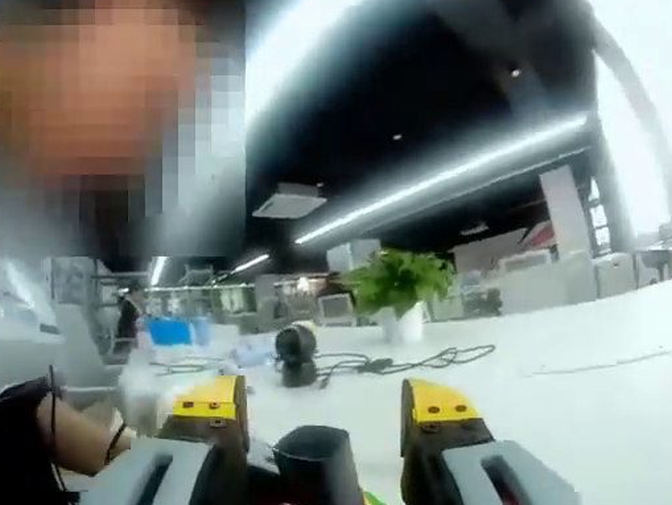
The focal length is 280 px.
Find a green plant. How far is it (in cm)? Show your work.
Position in the image: (398, 278)
Edges: (355, 298), (444, 260)
Span in pixels = √((444 − 355)² + (298 − 260)²) = 97 px
Physical span ≈ 32.5 cm
Depth = focal length × physical span / span in pixels = 280 × 32.5 / 97 = 93.8 cm
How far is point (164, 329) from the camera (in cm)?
120.9
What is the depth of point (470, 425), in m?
0.064
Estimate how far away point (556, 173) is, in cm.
372.9
